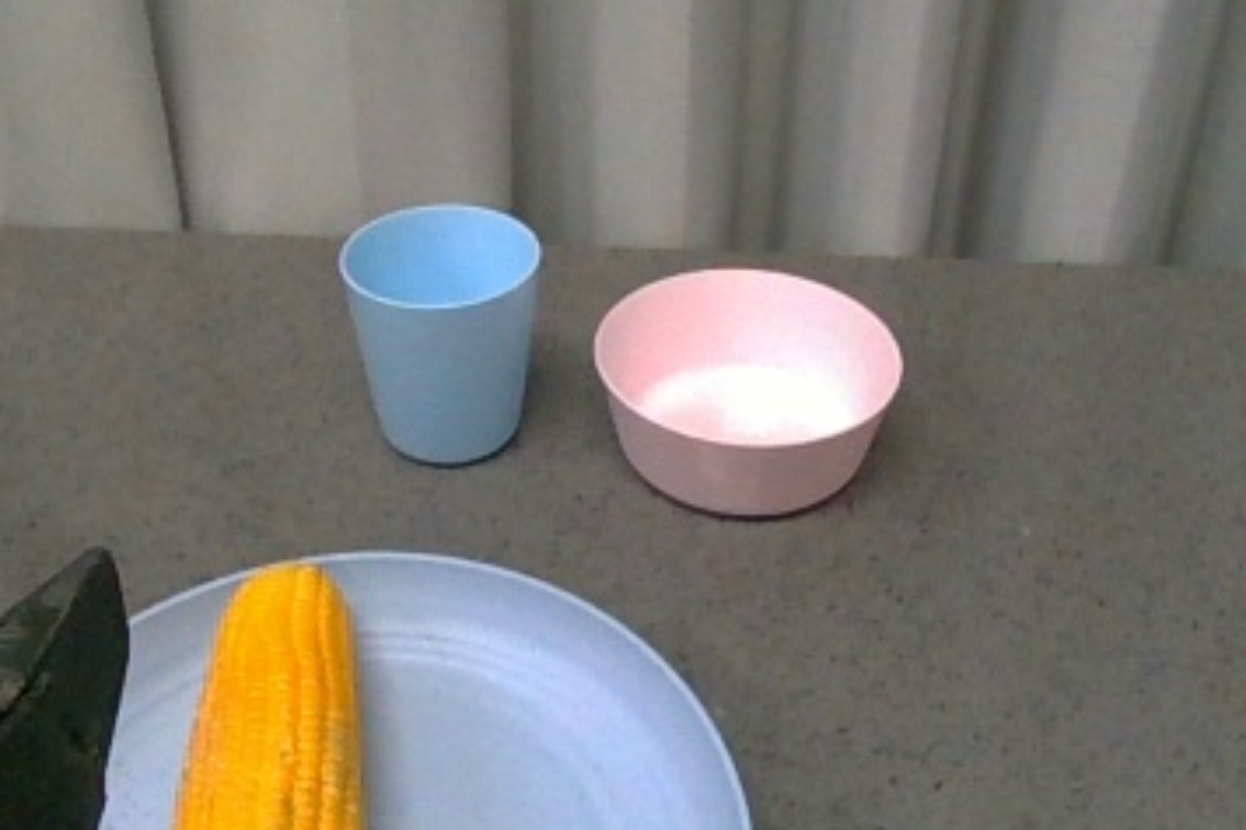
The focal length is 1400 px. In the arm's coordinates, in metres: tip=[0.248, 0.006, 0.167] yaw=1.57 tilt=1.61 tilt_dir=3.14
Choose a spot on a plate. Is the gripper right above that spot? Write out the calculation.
Plate: at (554, 821)
Spot straight below the gripper: below the picture
Gap right in the picture ≈ -0.015 m
Gap up in the picture ≈ 0.209 m
Picture right, in the arm's axes = (cos(yaw), sin(yaw)) = (cos(1.57), sin(1.57)) = (0.001, 1.000)
Picture up, in the arm's axes = (-sin(yaw), cos(yaw)) = (-1.000, 0.001)
Move = gap right × picture right + gap up × picture up = -0.015 × (0.001, 1.000) + 0.209 × (-1.000, 0.001) = (-0.209, -0.015) m
Goal = tip + move = (0.248, 0.006) + (-0.209, -0.015) = (0.039, -0.009) m
Length of the move = √((-0.209)² + (-0.015)²) = 0.210 m
Lined up (within 0.02 m)? 0.210 ≥ 0.02, so no
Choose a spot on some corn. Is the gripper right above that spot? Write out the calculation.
Corn: at (267, 821)
Spot straight below the gripper: below the picture
Gap right in the picture ≈ -0.088 m
Gap up in the picture ≈ 0.174 m
Picture right, in the arm's axes = (cos(yaw), sin(yaw)) = (cos(1.57), sin(1.57)) = (0.001, 1.000)
Picture up, in the arm's axes = (-sin(yaw), cos(yaw)) = (-1.000, 0.001)
Move = gap right × picture right + gap up × picture up = -0.088 × (0.001, 1.000) + 0.174 × (-1.000, 0.001) = (-0.174, -0.088) m
Goal = tip + move = (0.248, 0.006) + (-0.174, -0.088) = (0.074, -0.082) m
Length of the move = √((-0.174)² + (-0.088)²) = 0.195 m
Lined up (within 0.02 m)? 0.195 ≥ 0.02, so no
